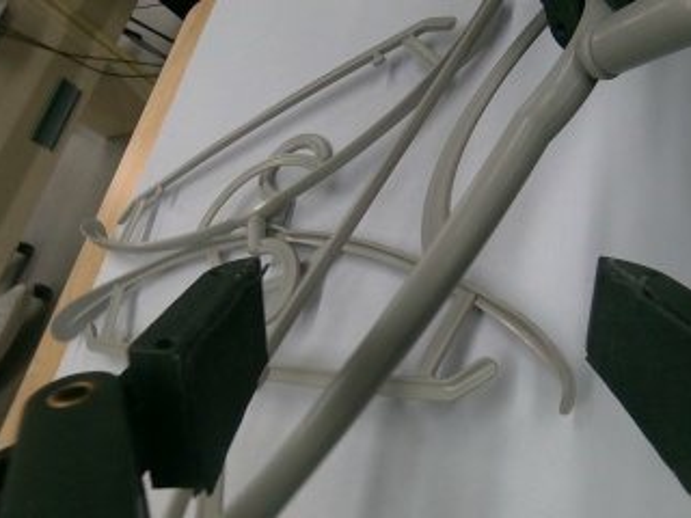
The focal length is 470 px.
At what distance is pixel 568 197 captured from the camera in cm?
23.7

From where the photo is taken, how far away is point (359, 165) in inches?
12.94

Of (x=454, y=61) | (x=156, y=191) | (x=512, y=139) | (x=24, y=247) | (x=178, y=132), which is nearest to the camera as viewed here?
(x=512, y=139)

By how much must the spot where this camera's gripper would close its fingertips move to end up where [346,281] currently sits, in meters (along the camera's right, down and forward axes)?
(-0.016, 0.007, 0.183)

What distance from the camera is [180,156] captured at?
0.460 m

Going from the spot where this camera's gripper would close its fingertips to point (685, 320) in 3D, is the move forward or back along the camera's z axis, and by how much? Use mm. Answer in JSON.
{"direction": "back", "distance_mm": 42}

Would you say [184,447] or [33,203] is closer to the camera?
[184,447]

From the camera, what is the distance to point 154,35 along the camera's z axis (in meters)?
1.718

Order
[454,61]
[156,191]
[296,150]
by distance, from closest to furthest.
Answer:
1. [454,61]
2. [296,150]
3. [156,191]

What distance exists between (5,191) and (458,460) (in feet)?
4.763

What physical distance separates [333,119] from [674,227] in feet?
0.797

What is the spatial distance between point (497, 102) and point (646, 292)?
9.18 inches

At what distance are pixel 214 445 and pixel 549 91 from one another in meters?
0.103

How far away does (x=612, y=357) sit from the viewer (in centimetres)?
8.9

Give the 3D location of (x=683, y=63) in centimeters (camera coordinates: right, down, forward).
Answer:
(17.6, -10.2, 22.9)

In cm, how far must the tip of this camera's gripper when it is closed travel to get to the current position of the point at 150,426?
6.4

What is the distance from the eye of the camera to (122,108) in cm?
176.4

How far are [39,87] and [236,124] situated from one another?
123.1cm

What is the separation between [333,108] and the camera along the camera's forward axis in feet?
1.204

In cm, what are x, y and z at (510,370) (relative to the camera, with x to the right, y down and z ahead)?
(8.0, 5.4, 22.1)

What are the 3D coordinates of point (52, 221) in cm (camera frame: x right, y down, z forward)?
(-118.9, -15.5, 199.1)

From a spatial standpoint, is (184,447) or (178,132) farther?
(178,132)

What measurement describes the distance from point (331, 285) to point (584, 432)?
16.5 cm

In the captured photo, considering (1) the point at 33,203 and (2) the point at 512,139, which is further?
(1) the point at 33,203

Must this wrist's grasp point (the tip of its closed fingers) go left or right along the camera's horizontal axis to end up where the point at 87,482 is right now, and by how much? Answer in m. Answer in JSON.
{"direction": "left", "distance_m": 0.045}

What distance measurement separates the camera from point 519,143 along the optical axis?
0.107 m

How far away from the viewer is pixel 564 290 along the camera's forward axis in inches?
8.70
